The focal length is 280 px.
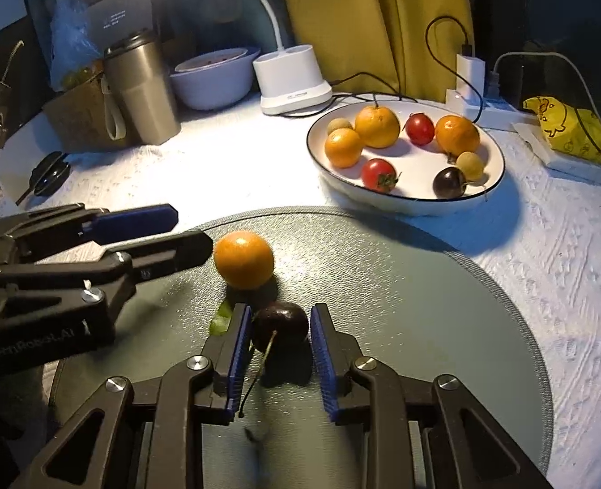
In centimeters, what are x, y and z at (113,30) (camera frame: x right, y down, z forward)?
(-33.2, -39.4, 30.0)

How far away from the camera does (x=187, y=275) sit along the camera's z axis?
174 millimetres

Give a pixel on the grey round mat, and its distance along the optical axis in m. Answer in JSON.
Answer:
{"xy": [441, 304], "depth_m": 0.138}

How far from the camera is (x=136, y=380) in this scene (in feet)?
0.41

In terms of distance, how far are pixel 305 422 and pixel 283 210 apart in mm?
146

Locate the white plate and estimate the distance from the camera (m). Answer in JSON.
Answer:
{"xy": [496, 174], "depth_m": 0.172}

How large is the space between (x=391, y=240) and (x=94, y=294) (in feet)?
0.54

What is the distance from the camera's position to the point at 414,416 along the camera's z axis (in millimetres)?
66

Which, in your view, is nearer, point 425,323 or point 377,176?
point 425,323

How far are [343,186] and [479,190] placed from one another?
0.369 ft

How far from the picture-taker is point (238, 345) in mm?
90

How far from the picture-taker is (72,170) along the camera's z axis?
1.136ft

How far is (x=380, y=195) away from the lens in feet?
0.54

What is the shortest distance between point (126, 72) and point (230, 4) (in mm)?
241

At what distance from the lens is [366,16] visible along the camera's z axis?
261mm

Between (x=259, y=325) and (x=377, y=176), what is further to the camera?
(x=377, y=176)

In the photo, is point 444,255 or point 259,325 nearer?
point 259,325

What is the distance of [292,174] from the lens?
9.46 inches

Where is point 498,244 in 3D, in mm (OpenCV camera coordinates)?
(140, 1, 159)

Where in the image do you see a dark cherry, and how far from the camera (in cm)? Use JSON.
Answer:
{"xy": [279, 325], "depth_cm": 12.1}
